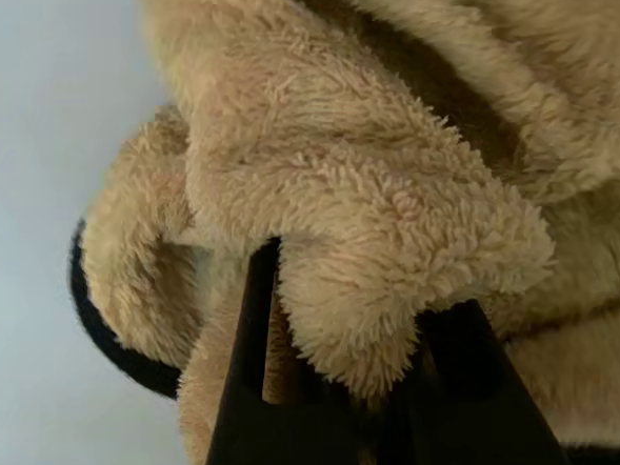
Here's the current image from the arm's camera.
estimated depth of point x=101, y=390 = 16.9 cm.
depth at point x=240, y=27 = 10.8 cm.
line length point x=133, y=101 to point x=308, y=9 = 5.2 cm.
estimated depth of point x=419, y=401 = 8.2 cm.
point x=308, y=9/point x=50, y=354 farther from lens = Point x=50, y=354.
